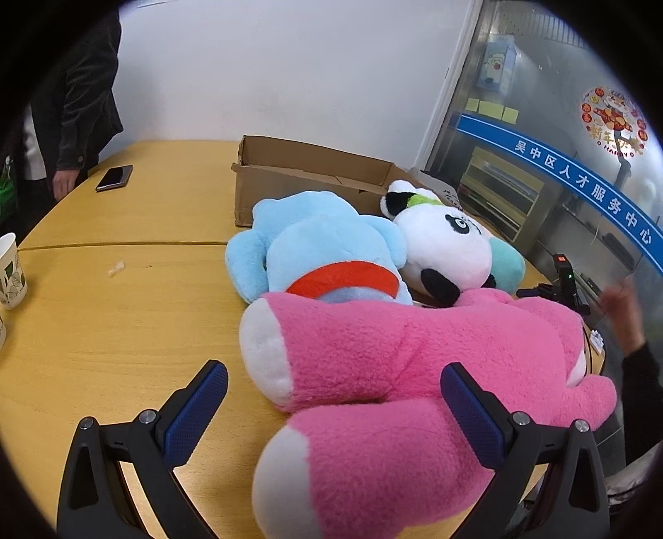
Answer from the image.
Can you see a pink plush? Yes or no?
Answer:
Yes.
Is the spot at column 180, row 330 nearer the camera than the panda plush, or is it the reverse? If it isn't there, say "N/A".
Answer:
The spot at column 180, row 330.
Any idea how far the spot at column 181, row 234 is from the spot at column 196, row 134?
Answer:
793 mm.
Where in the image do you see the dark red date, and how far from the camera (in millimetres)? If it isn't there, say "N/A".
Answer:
N/A
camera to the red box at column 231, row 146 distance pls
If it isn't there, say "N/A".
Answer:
N/A
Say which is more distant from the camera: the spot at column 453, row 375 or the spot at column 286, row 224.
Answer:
The spot at column 286, row 224.
